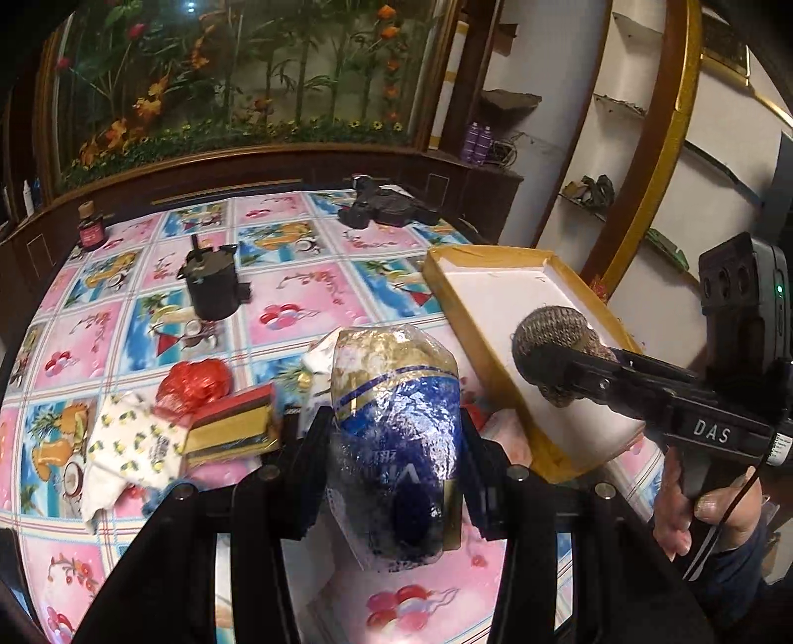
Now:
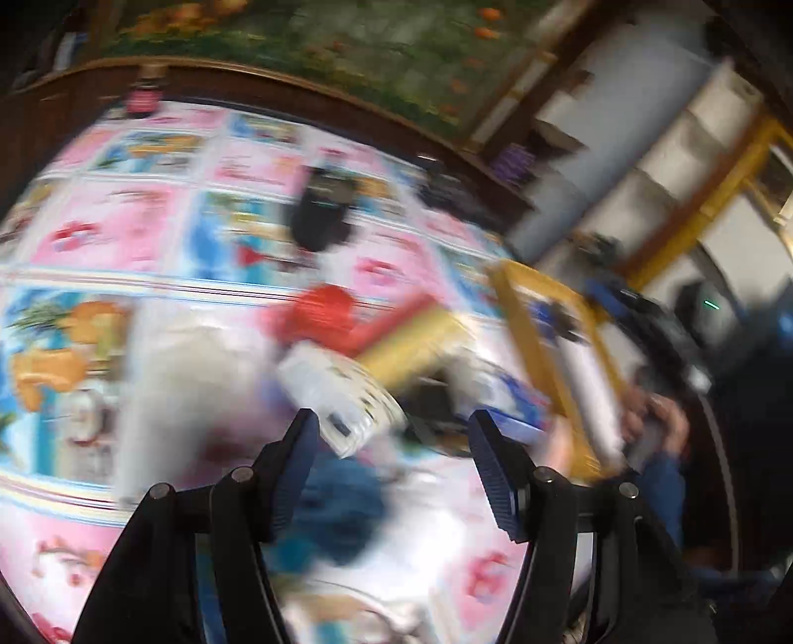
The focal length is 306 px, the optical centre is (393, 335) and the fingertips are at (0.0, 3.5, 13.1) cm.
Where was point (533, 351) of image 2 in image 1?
[473, 338]
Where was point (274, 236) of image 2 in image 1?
[185, 318]
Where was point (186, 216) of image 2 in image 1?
[124, 325]
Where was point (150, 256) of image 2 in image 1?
[101, 365]
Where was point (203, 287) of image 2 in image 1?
[133, 377]
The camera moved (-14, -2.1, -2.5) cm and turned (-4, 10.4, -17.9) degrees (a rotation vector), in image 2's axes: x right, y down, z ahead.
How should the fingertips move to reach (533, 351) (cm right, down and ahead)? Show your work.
In image 1: (473, 338)
Lens distortion: too large to triangulate
Depth by eye: about 33.6 cm
Right of the camera: about 16.6 cm
Down from the camera: about 1.9 cm
Offset = (right, down, depth) - fingertips = (16.6, 1.9, 33.6) - (0.0, 3.5, 13.1) = (16.6, -1.6, 20.5) cm
Between the fingers? no
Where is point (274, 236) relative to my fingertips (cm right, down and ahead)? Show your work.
In image 1: (185, 318)
Lens distortion: too large to triangulate
Depth by eye: about 25.0 cm
Right of the camera: about -10.7 cm
Down from the camera: about -8.9 cm
Offset = (right, down, depth) - fingertips = (-10.7, -8.9, 25.0) - (0.0, 3.5, 13.1) = (-10.7, -12.4, 11.9) cm
Between the fingers? no
